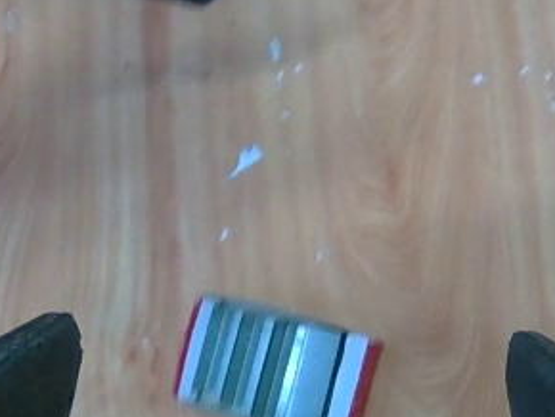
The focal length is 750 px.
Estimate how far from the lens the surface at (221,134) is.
I'd say 0.283m.
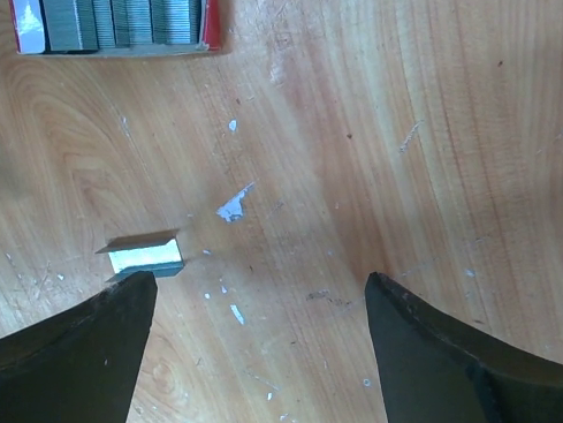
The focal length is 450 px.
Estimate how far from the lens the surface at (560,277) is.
I'd say 0.135m.
